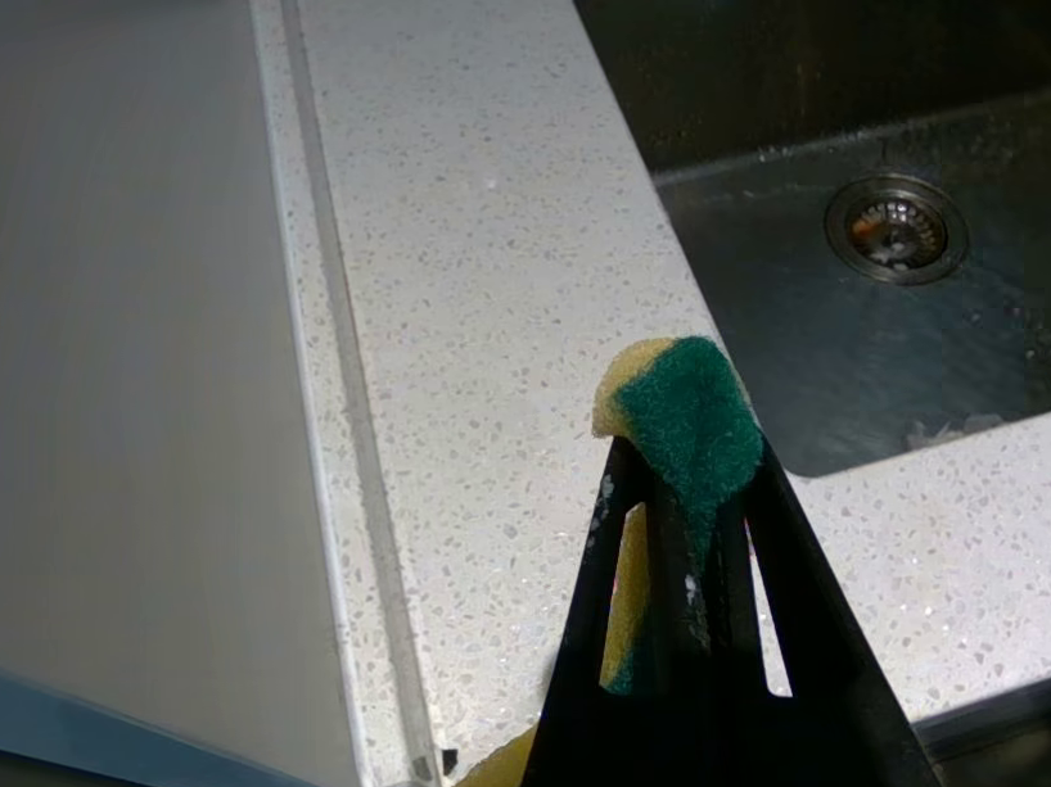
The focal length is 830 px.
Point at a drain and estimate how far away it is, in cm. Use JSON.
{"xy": [896, 229], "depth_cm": 70.9}
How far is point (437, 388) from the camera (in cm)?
36.7
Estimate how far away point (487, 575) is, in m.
0.331
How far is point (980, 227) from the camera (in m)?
0.708
